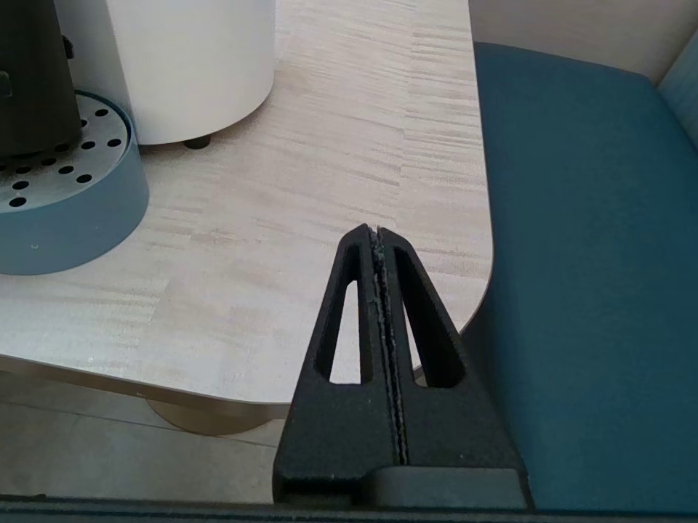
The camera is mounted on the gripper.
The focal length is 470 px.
| farther one between the tray at pixel (x=30, y=211) and pixel (x=586, y=234) | pixel (x=586, y=234) |
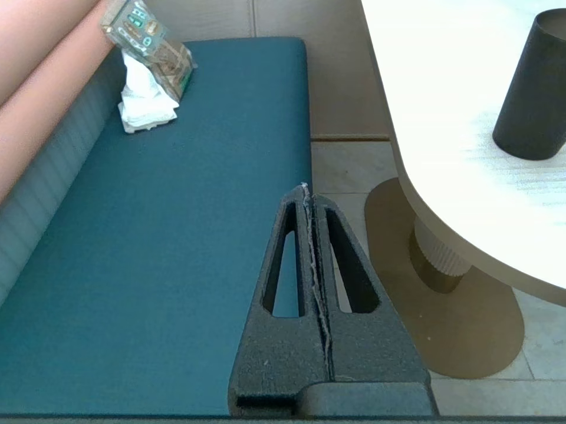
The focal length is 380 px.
| farther one between the cup at pixel (x=558, y=82) and pixel (x=140, y=96) | pixel (x=140, y=96) |
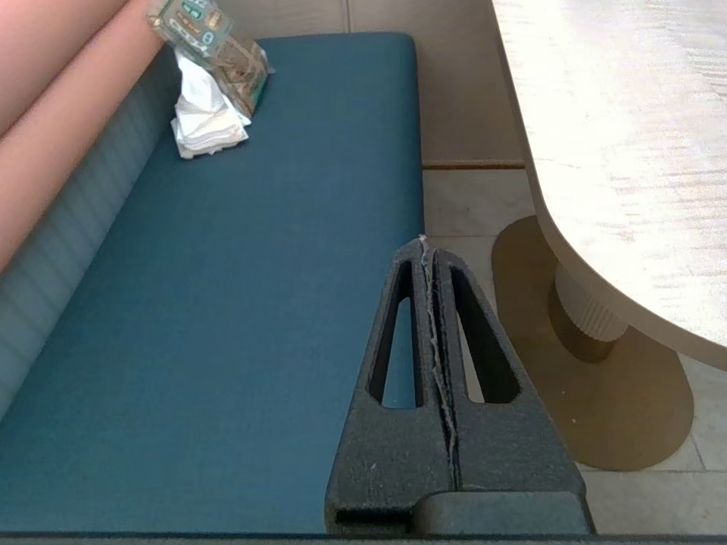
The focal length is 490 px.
| farther one between the bench seat at pixel (x=219, y=303) and pixel (x=691, y=331) | bench seat at pixel (x=219, y=303) |
